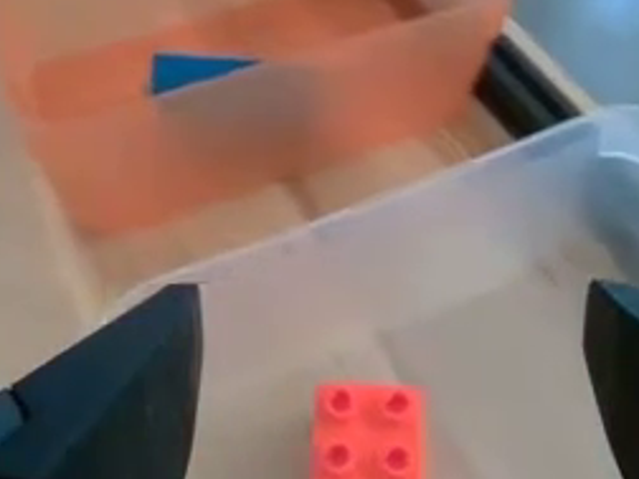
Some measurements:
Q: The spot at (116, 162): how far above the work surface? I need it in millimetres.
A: 39
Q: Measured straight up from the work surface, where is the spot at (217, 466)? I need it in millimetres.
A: 0
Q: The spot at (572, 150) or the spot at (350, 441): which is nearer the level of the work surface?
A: spot at (350, 441)
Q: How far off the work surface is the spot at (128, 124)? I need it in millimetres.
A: 56
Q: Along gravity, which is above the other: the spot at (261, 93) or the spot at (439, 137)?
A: spot at (261, 93)
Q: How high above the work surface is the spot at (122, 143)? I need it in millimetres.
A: 47
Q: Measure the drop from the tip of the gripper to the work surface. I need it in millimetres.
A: 149
